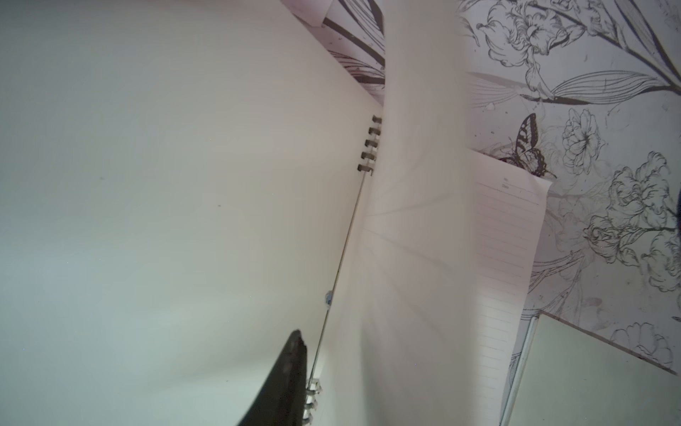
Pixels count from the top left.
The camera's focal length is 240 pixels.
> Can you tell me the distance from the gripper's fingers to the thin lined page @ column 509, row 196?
The separation between the fingertips and the thin lined page @ column 509, row 196 measures 221 millimetres.
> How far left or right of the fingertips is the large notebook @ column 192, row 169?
The TCP must translate sideways to align with the large notebook @ column 192, row 169, by 104 millimetres left.
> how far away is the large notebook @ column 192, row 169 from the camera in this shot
Seen from the camera, the large notebook @ column 192, row 169 lies at a depth of 173 millimetres.
